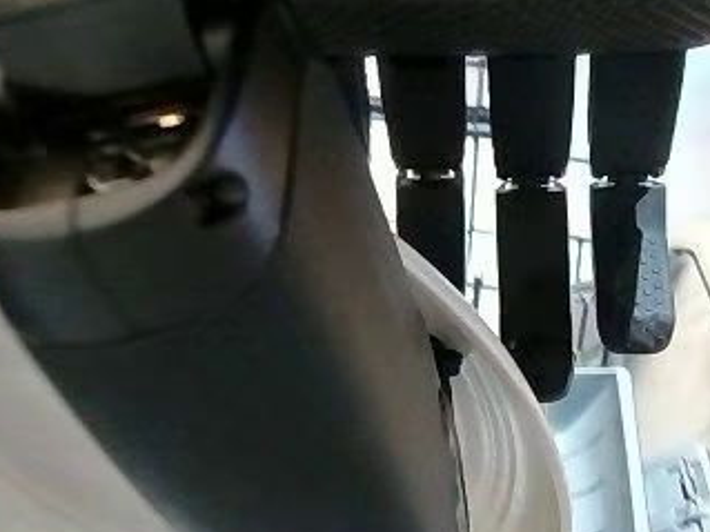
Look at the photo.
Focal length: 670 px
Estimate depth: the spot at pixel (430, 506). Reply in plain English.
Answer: The estimated depth of the spot at pixel (430, 506) from the camera is 3.4 inches.
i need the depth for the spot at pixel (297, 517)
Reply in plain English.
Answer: Along the camera's viewing axis, the spot at pixel (297, 517) is 3.0 inches out.
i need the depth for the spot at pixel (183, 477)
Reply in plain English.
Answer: The range from the camera to the spot at pixel (183, 477) is 2.8 inches.
